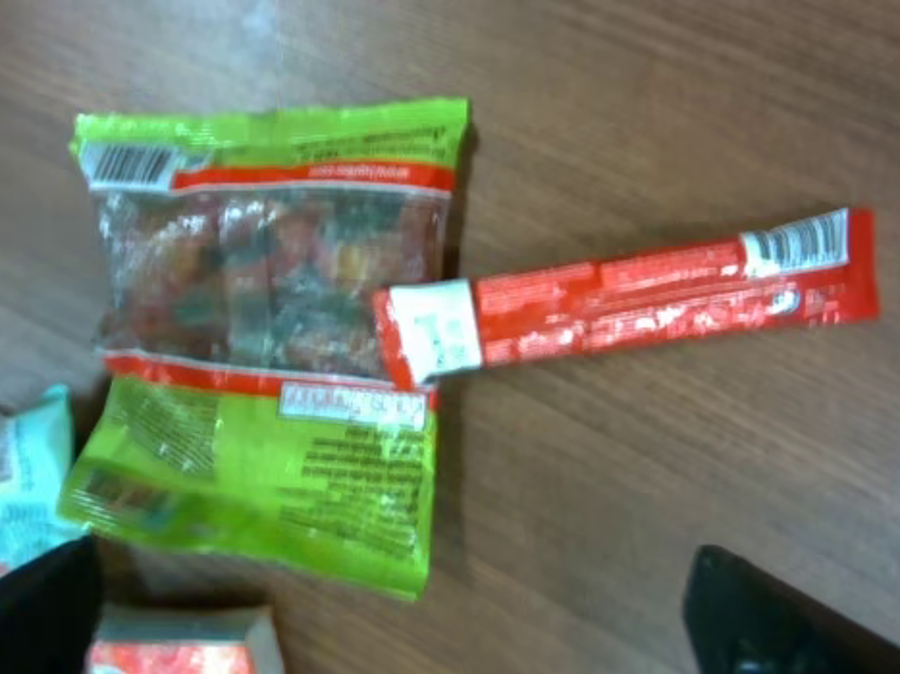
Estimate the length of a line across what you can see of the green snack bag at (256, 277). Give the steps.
Real span ≈ 15.8 cm
Endpoints: (233, 551), (271, 111)
Span in pixels = √((271 - 233)² + (551 - 111)²) = 442 px
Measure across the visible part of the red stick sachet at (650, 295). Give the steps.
Real span ≈ 15.5 cm
Endpoints: (381, 337), (874, 261)
Span in pixels = √((874 - 381)² + (337 - 261)²) = 499 px
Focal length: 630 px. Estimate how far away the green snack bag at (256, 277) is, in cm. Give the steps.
Distance from the camera = focal length · real span / span in pixels = 630 · 15.8 / 442 = 22.5 cm
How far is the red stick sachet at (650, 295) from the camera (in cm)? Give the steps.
Distance from the camera = focal length · real span / span in pixels = 630 · 15.5 / 499 = 19.6 cm
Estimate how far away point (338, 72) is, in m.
0.222
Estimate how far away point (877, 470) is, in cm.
20.2
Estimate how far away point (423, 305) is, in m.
0.201
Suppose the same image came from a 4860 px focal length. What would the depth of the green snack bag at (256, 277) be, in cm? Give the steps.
Distance from the camera = focal length · real span / span in pixels = 4860 · 15.8 / 442 = 173.7 cm
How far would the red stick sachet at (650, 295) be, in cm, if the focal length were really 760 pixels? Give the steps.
Distance from the camera = focal length · real span / span in pixels = 760 · 15.5 / 499 = 23.6 cm
